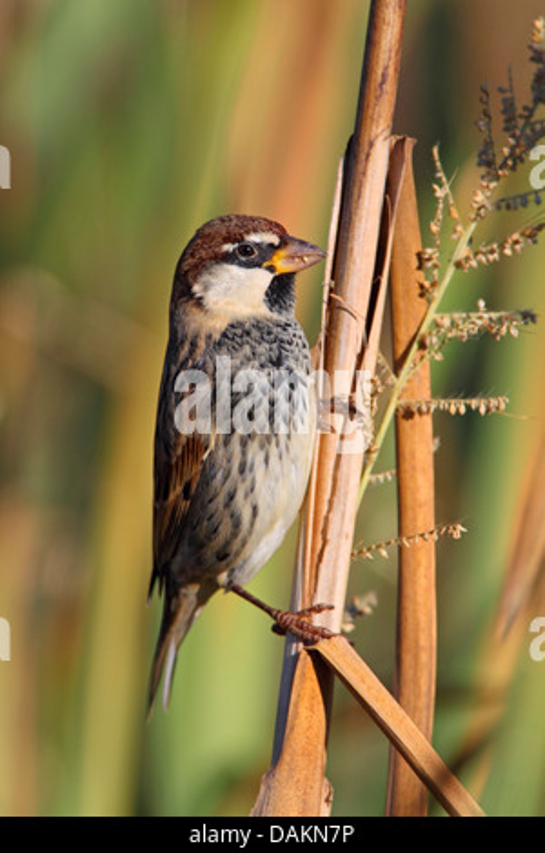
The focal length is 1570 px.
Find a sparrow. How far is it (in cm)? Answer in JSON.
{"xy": [229, 423], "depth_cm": 45.4}
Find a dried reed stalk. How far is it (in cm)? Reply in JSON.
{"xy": [409, 505], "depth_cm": 38.4}
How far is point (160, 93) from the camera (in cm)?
44.8
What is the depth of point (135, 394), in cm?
44.8
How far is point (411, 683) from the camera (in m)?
0.386
